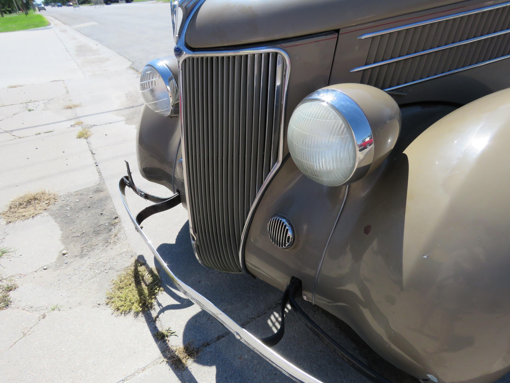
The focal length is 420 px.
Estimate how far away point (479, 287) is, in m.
0.938
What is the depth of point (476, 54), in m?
1.404
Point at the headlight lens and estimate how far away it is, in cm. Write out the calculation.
Pixel: (322, 143)
Opposite edges: (303, 102), (341, 184)
Size in the image = √((341 − 303)² + (184 − 102)²) = 90 px
True size ≈ 21.9 cm
Depth = focal length × true size / size in the image = 420 × 21.9 / 90 = 102.2 cm
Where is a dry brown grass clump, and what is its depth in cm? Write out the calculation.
Pixel: (134, 289)
Opposite edges: (111, 307), (157, 271)
Size in the image = √((157 − 111)² + (307 − 271)²) = 58 px
True size ≈ 25.9 cm
Depth = focal length × true size / size in the image = 420 × 25.9 / 58 = 187.6 cm
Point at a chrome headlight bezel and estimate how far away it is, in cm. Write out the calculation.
Pixel: (354, 128)
Opposite edges: (329, 88), (363, 176)
Size in the image = √((363 − 329)² + (176 − 88)²) = 94 px
True size ≈ 22.2 cm
Depth = focal length × true size / size in the image = 420 × 22.2 / 94 = 99.2 cm
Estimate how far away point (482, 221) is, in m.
0.952
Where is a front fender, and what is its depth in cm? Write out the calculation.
Pixel: (158, 148)
Opposite edges: (145, 104), (170, 189)
Size in the image = √((170 − 145)² + (189 − 104)²) = 89 px
True size ≈ 39.2 cm
Depth = focal length × true size / size in the image = 420 × 39.2 / 89 = 185.0 cm
